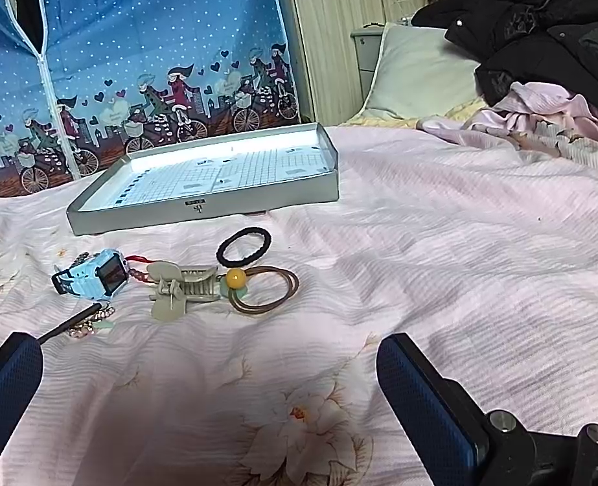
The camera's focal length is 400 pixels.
how far away is the surface at x=370, y=415 from the camera in this shot
(in centimeters)
=> Roughly 21.3 centimetres.
From where this photo was taken, how far away is the surface at x=446, y=264, in centimeters?
=> Roughly 30.4 centimetres from the viewpoint.
the surface at x=118, y=215 further from lens than the surface at x=85, y=310
True or false?
=> true
Quick one: depth of the surface at x=425, y=284, in centimeters?
=> About 29.0 centimetres.
depth from camera for the surface at x=28, y=365
(in centimeters)
=> Its depth is about 8.3 centimetres.
What's the range from the camera to the surface at x=208, y=278, in centimeters?
=> Looks like 33.5 centimetres.
